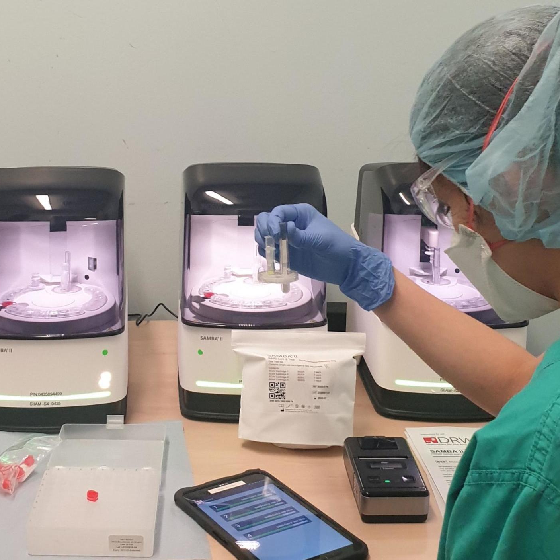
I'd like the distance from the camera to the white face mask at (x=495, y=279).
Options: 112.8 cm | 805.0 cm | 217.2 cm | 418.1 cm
112.8 cm
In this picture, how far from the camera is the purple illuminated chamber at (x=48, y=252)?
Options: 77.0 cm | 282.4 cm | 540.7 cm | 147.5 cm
147.5 cm
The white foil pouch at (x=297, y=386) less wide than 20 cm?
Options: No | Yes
Yes
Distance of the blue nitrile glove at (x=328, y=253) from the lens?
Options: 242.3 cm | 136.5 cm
136.5 cm
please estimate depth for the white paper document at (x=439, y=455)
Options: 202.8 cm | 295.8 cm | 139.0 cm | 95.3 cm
139.0 cm
